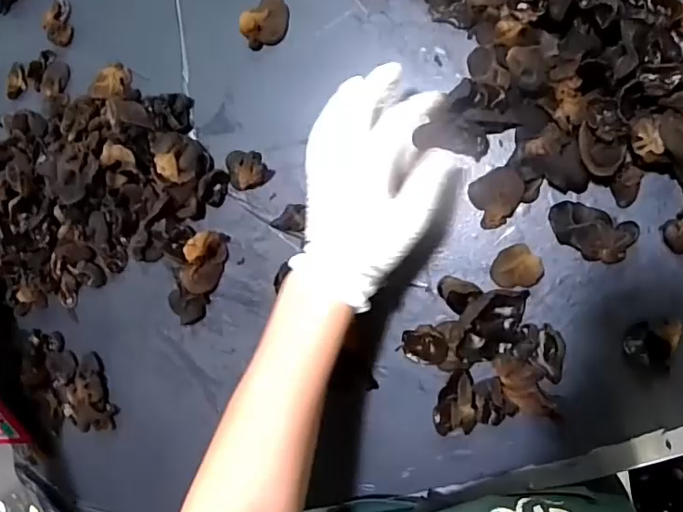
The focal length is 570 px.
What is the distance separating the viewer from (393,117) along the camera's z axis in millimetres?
360

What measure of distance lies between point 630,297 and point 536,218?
0.096m

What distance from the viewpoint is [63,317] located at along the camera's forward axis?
0.540 metres

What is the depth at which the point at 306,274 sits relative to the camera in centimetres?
36.2

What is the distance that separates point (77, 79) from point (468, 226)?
42.6 cm

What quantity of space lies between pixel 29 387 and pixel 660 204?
0.642 metres

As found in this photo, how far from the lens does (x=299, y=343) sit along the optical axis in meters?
0.345

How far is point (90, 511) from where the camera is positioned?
0.544m

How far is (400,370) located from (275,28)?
300mm

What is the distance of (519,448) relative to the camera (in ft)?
1.384

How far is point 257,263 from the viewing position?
1.560 feet

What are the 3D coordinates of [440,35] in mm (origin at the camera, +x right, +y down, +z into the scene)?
(74, -173, 420)

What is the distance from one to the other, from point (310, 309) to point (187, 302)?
0.553ft

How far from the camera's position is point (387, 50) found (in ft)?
1.414

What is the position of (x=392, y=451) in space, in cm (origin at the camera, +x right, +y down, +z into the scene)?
(3.8, 16.1, 44.9)

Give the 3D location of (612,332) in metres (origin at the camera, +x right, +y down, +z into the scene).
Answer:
(0.204, 0.060, 0.395)

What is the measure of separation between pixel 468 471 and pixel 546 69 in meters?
0.319

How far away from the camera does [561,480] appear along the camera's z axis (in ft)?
1.368
